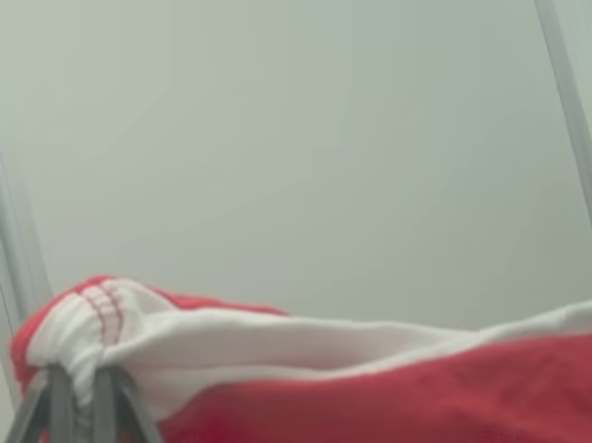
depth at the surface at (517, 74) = 124.5 cm.
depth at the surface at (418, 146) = 105.2 cm.
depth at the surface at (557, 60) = 127.2 cm.
